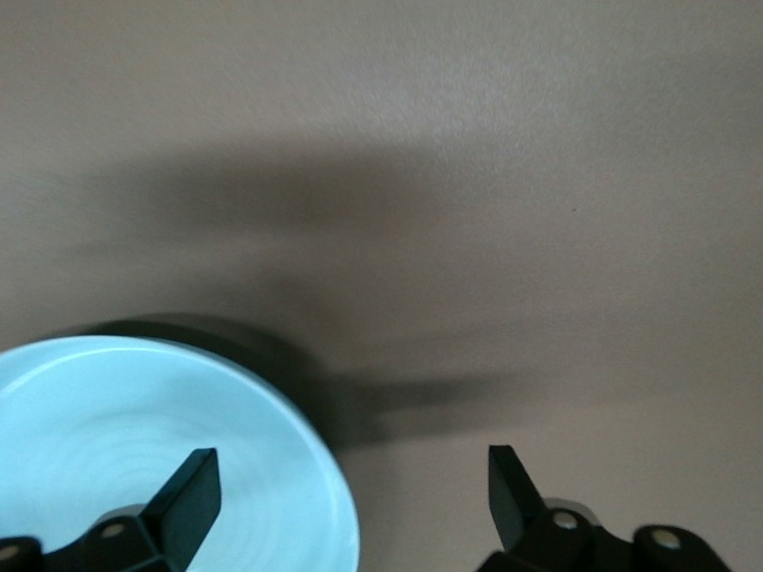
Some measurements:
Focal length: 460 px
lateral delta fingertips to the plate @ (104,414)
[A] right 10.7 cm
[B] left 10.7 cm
B
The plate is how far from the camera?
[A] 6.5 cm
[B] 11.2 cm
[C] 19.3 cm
C
